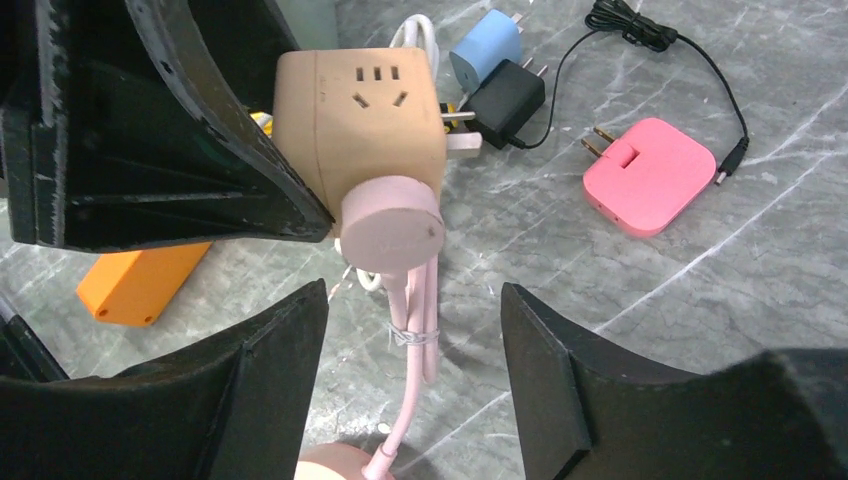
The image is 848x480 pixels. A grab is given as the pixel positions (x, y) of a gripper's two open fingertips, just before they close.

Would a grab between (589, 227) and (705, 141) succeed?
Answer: Yes

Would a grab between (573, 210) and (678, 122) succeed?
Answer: Yes

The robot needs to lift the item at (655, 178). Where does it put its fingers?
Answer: [[566, 155], [715, 195]]

